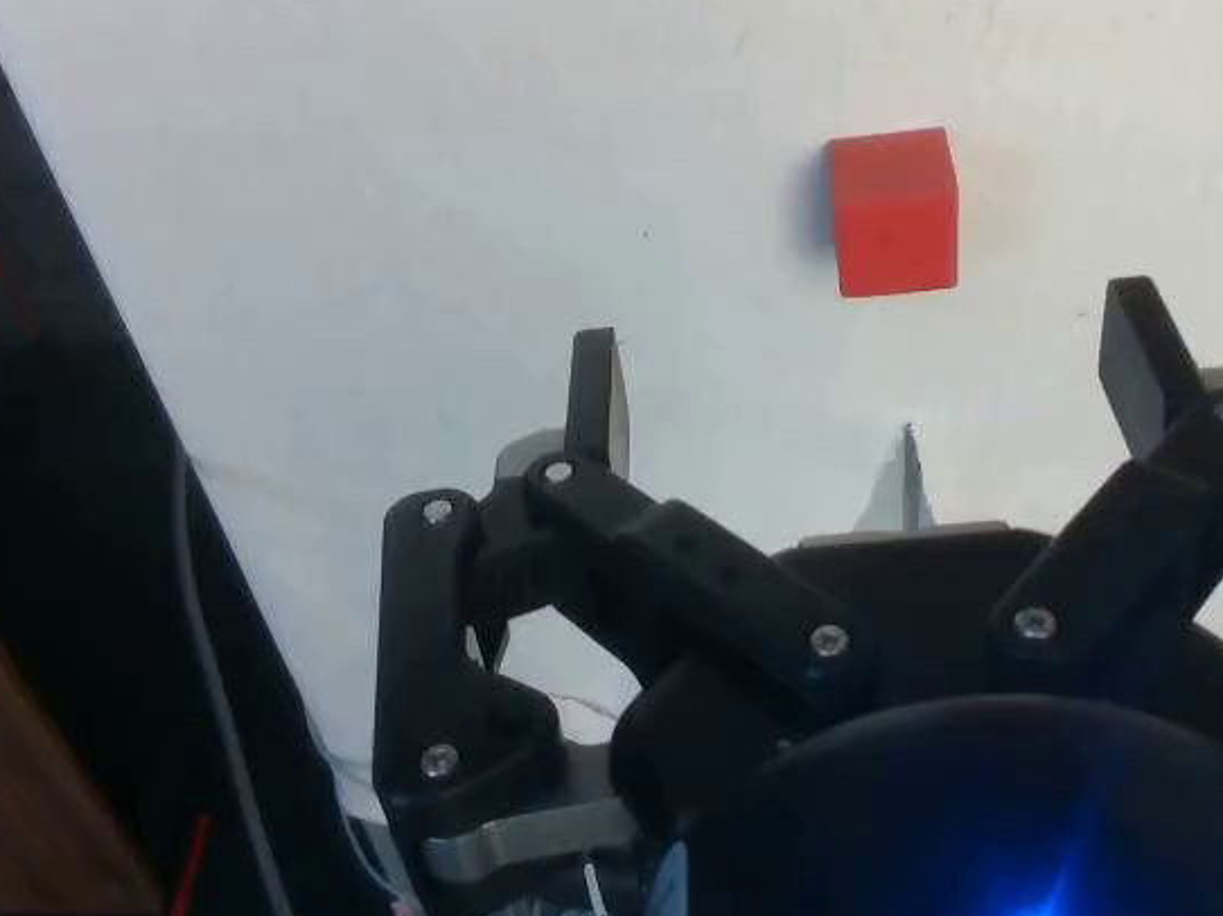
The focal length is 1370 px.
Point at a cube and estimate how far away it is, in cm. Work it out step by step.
Position in the image: (894, 210)
Edges: (888, 135), (904, 292)
Size in the image = √((904 − 888)² + (292 − 135)²) = 158 px
Actual size ≈ 6.5 cm
Distance from the camera = focal length × actual size ÷ size in the image = 1370 × 6.5 ÷ 158 = 56.4 cm
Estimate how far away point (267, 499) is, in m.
0.744
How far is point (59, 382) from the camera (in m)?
1.470
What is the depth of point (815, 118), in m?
0.575
